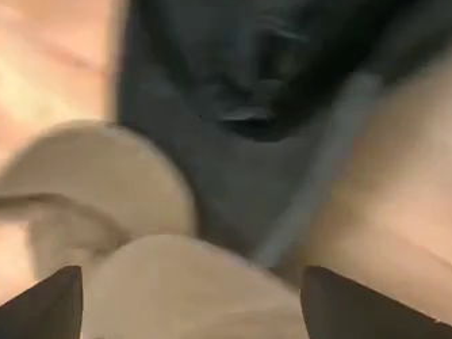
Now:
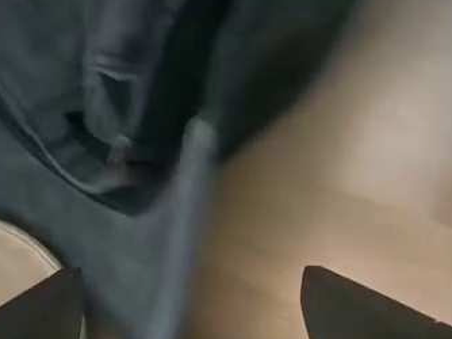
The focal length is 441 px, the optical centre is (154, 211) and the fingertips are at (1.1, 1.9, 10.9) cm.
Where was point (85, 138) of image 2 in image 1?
[227, 79]
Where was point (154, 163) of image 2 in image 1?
[294, 103]
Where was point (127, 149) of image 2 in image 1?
[280, 90]
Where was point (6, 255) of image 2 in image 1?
[133, 163]
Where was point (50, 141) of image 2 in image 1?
[201, 76]
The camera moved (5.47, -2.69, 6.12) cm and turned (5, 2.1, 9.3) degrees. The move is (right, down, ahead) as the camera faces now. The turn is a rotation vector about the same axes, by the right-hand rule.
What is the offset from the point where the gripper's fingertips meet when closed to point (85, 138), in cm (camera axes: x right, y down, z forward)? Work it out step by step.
Same point in image 1: (227, 79)
Lens distortion: small
Corrected for the turn = (227, 79) rotated by (-5, -2.1, -9.3) degrees = (191, 112)
Shift in x = 191 - 85 = 106 px
Pixels from centre = 191 - 154 = 37 px
Depth = (focal length · move right - pixels from centre · move ahead) / shift = (441 · 5.47 - 37 · 6.12) / 106 = (2412.27 - 226.44) / 106 = 2185.83 / 106 = 20.6 cm
Right of the camera = (x - centre x) · depth / focal length = (85 - 154) · 20.6 / 441 = -3.2 cm
Down from the camera = (y - centre y) · depth / focal length = (138 - 211) · 20.6 / 441 = -3.4 cm
Offset = (right, down, depth) - fingertips = (-3.2, -3.4, 20.6) - (1.1, 1.9, 10.9) = (-4.3, -5.3, 9.7) cm
Between the fingers? no
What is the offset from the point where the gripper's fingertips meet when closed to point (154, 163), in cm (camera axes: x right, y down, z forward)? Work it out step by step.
Same point in image 1: (294, 103)
Lens distortion: small
Corrected for the turn = (294, 103) rotated by (-5, -2.1, -9.3) degrees = (258, 125)
Shift in x = 258 - 154 = 104 px
Pixels from centre = 258 - 154 = 104 px
Depth = (focal length · move right - pixels from centre · move ahead) / shift = (441 · 5.47 - 104 · 6.12) / 104 = (2412.27 - 636.48) / 104 = 1775.79 / 104 = 17.1 cm
Right of the camera = (x - centre x) · depth / focal length = (154 - 154) · 17.1 / 441 = 0.0 cm
Down from the camera = (y - centre y) · depth / focal length = (163 - 211) · 17.1 / 441 = -1.9 cm
Offset = (right, down, depth) - fingertips = (0.0, -1.9, 17.1) - (1.1, 1.9, 10.9) = (-1.1, -3.8, 6.2) cm
Between the fingers? no
